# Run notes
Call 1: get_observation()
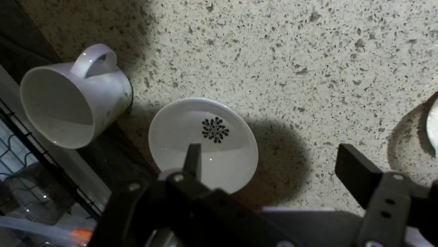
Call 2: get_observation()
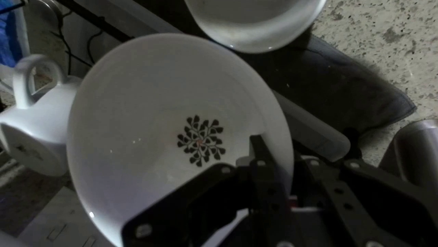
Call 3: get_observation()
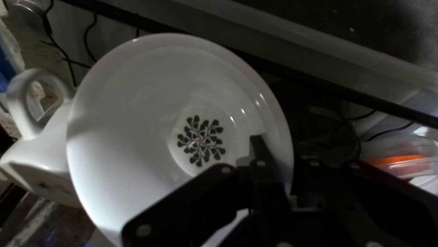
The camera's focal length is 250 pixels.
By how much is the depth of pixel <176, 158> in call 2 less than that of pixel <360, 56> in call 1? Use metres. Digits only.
0.082
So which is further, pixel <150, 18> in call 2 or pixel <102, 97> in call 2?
pixel <150, 18> in call 2
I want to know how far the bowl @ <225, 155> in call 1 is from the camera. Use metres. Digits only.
0.385
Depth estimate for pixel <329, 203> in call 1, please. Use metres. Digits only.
0.383
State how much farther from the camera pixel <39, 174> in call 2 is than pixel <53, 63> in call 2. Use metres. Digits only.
0.067
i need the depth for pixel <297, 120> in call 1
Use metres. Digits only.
0.337
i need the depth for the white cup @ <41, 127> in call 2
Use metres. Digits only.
0.278
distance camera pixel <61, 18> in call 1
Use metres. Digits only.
0.358
